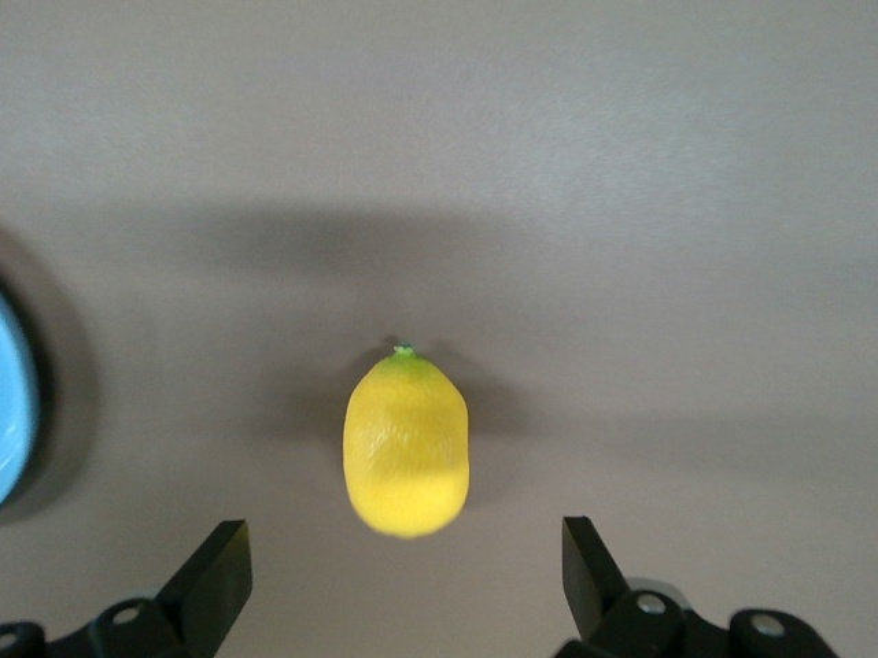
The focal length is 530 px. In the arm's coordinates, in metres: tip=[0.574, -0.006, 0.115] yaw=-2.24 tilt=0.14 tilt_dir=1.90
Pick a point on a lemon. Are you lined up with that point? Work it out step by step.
Lemon: at (406, 421)
Going straight down, the gripper lands at: (426, 436)
Offset right in the image ~ -0.009 m
Offset up in the image ~ 0.006 m
Image right, in the arm's axes = (cos(yaw), sin(yaw)) = (cos(-2.24), sin(-2.24)) = (-0.620, -0.784)
Image up, in the arm's axes = (-sin(yaw), cos(yaw)) = (0.784, -0.620)
Move = offset right * image right + offset up * image up = -0.009 * (-0.620, -0.784) + 0.006 * (0.784, -0.620) = (0.010, 0.003) m
New position = tip + move = (0.574, -0.006) + (0.010, 0.003) = (0.584, -0.003) m
Length of the move = sqrt(0.010**2 + 0.003**2) = 0.010 m
Lined up (within 0.02 m)? 0.010 < 0.02, so yes
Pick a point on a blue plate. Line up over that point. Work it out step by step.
Blue plate: at (19, 387)
Going straight down, the gripper lands at: (426, 436)
Offset right in the image ~ -0.223 m
Offset up in the image ~ 0.003 m
Image right, in the arm's axes = (cos(yaw), sin(yaw)) = (cos(-2.24), sin(-2.24)) = (-0.620, -0.784)
Image up, in the arm's axes = (-sin(yaw), cos(yaw)) = (0.784, -0.620)
Move = offset right * image right + offset up * image up = -0.223 * (-0.620, -0.784) + 0.003 * (0.784, -0.620) = (0.141, 0.173) m
New position = tip + move = (0.574, -0.006) + (0.141, 0.173) = (0.715, 0.167) m
Length of the move = sqrt(0.141**2 + 0.173**2) = 0.223 m
Lined up before the move (within 0.02 m)? 0.223 >= 0.02, so no
